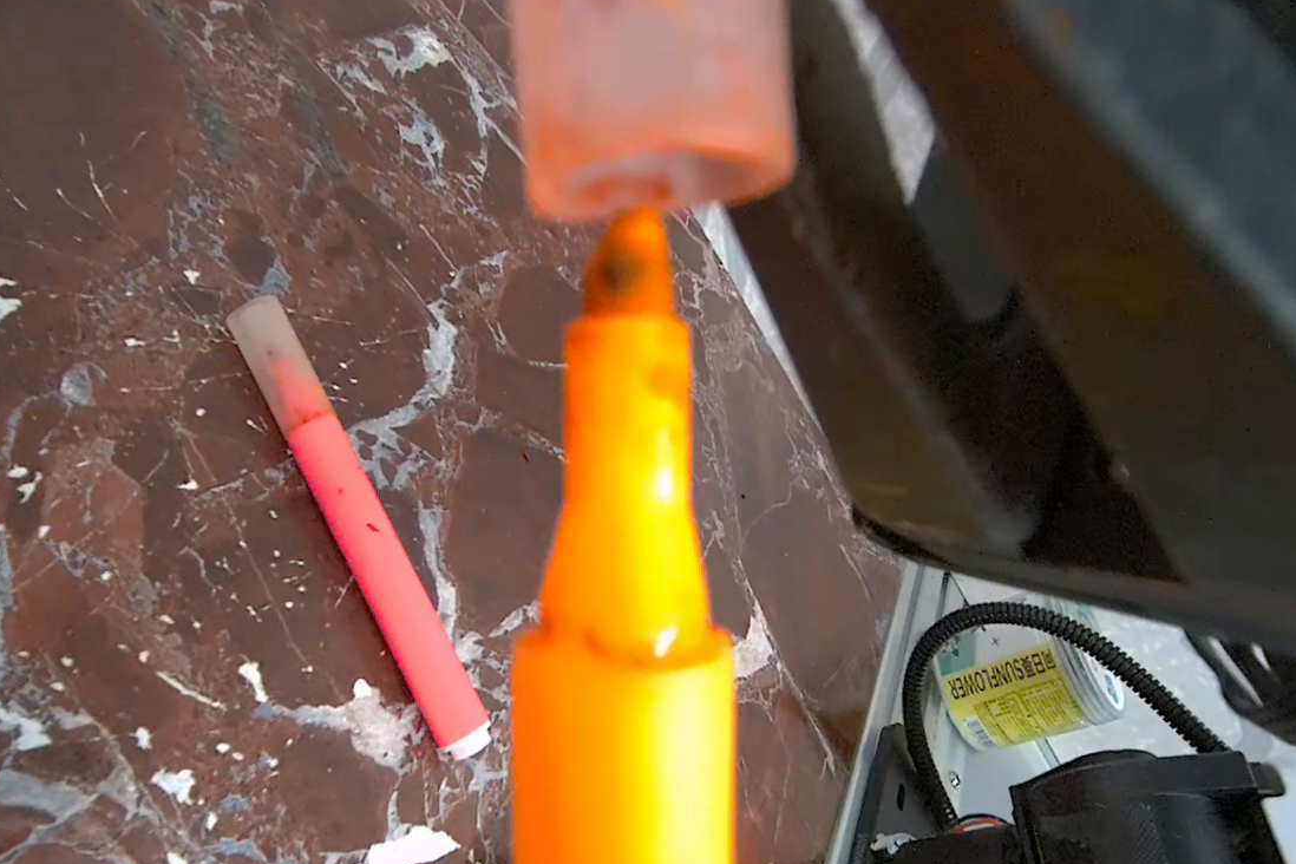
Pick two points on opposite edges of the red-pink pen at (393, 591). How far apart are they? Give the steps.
True span ~ 13.5 cm
Edges: (249, 301), (475, 754)
Apparent span = sqrt((475 - 249)**2 + (754 - 301)**2) = 506 px
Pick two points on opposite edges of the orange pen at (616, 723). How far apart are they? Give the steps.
True span ~ 1.4 cm
Edges: (514, 723), (733, 723)
Apparent span = 733 - 514 = 219 px
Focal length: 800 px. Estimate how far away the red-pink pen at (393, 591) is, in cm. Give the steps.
Depth = focal length * true span / apparent span = 800 * 13.5 / 506 = 21.3 cm
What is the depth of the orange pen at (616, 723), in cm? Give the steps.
Depth = focal length * true span / apparent span = 800 * 1.4 / 219 = 5.1 cm
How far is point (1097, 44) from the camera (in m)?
0.04
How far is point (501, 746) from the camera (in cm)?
24.5
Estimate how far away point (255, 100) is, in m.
0.27
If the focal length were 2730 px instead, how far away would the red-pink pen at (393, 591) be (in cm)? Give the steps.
Depth = focal length * true span / apparent span = 2730 * 13.5 / 506 = 72.8 cm
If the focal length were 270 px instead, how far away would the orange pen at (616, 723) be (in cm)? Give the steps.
Depth = focal length * true span / apparent span = 270 * 1.4 / 219 = 1.7 cm
